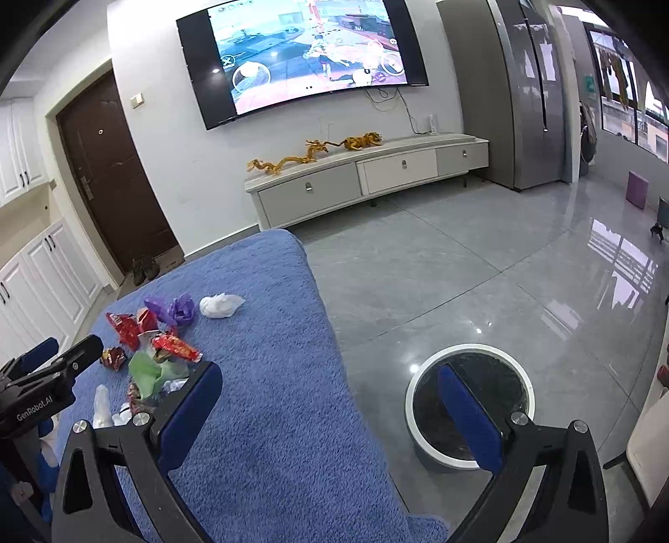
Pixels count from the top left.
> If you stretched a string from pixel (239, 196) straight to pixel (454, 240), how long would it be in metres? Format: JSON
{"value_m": 1.31}
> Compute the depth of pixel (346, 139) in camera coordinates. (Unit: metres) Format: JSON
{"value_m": 1.42}
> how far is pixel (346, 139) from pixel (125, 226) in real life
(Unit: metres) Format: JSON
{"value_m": 2.05}
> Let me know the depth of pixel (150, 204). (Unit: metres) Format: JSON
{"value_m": 1.76}
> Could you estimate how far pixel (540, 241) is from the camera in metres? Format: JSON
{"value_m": 1.04}
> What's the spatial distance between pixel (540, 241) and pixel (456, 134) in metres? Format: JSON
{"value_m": 1.13}
